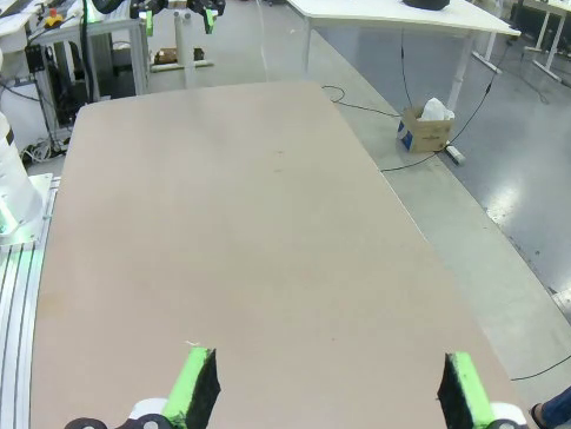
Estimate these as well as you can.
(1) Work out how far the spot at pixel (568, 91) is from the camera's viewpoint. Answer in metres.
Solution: Its depth is about 3.001 m.
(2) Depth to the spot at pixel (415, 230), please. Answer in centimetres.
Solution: 61.2 cm, roughly.
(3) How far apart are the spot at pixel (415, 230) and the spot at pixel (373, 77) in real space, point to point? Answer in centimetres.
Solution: Estimated: 259.9 cm.
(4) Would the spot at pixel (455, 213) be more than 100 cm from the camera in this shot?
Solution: yes
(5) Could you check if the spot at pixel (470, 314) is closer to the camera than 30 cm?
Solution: no
